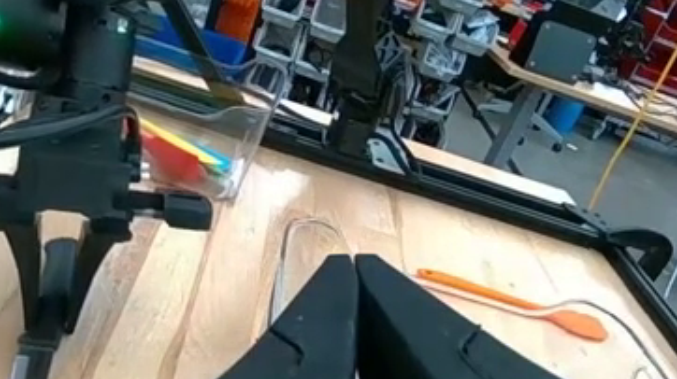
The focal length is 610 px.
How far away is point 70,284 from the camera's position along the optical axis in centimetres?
36.7

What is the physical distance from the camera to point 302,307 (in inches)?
3.21

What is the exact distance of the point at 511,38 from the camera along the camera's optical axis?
2502mm

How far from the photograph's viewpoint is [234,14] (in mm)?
2686

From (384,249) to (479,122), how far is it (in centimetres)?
336.3

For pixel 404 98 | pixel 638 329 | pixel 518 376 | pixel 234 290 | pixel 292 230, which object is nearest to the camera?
pixel 518 376

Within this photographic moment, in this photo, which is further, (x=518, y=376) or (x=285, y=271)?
(x=285, y=271)

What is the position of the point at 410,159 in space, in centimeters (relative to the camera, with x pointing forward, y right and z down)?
(78.8, 9.1, -3.9)

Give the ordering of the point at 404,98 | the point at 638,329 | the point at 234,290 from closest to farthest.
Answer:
the point at 234,290, the point at 638,329, the point at 404,98

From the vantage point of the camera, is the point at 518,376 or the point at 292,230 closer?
the point at 518,376

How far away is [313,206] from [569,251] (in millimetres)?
352

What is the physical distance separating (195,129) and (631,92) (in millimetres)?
2385

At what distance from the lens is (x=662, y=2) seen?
4.867 meters

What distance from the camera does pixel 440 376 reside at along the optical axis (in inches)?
2.51

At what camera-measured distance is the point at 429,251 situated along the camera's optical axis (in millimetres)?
654

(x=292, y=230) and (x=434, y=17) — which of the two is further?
(x=434, y=17)

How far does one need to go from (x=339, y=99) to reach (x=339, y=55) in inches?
2.63

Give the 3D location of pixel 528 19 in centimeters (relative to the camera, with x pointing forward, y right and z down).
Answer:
(242.6, 74.7, -67.7)

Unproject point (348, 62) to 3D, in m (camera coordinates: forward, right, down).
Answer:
(0.683, 0.010, -0.145)

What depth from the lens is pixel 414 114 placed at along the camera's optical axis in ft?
8.202

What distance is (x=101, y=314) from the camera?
405 mm

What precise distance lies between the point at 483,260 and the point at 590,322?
0.121 meters

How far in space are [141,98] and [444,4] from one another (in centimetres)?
190.1
